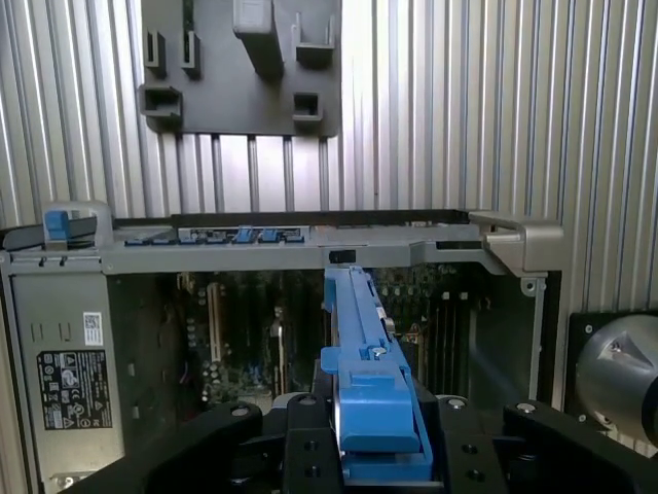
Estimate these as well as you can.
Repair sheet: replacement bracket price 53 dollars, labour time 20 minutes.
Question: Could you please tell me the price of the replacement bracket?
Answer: 53 dollars

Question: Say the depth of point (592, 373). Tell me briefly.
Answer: Depth: 19.6 inches.

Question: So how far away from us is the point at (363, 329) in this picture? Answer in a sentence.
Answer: It's roughly 6.5 inches from the lens.

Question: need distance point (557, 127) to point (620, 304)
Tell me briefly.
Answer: Straight line: 9.5 inches.

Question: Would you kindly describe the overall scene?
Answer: An opened computer chassis with circuit boards inside stands in front of a ribbed, silvery metal wall. A bright blue plastic part is in the foreground between black gripper parts. A dark grey panel with raised fittings is on the wall above, and a rounded metallic object is at the right edge.

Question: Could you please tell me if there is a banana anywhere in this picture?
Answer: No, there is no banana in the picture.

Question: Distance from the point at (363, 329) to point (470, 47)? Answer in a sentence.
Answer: My estimate is 16.6 inches.

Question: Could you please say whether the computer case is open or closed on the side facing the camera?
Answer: The computer case is open on the side facing the camera.

